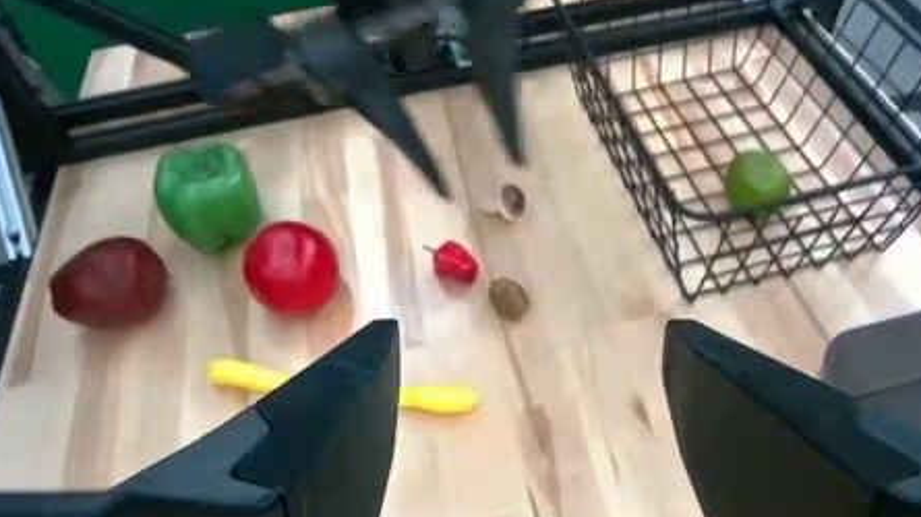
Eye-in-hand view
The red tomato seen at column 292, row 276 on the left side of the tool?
yes

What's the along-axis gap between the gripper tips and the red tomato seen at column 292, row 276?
About 341 mm along the axis.

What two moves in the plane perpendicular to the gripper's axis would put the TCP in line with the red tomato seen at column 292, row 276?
It's 147 mm left and 134 mm down.

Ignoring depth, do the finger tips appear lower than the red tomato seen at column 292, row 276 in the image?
Yes.

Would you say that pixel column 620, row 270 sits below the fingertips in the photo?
No.

